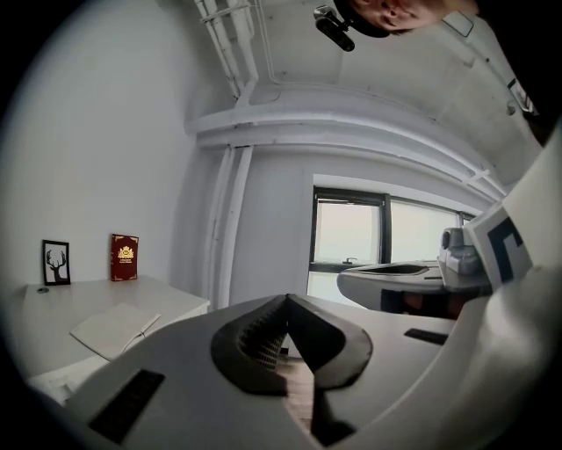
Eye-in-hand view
### Between point (231,236) and point (332,251), which is nearer the lens?
point (231,236)

### depth check: point (323,136) vs point (219,145), which is farther
point (219,145)

### I need to know which is nearer the camera, point (259,150) or point (218,141).
point (218,141)

### Taking 200 centimeters as the threshold, is point (327,283) beyond it from the camera?
nope

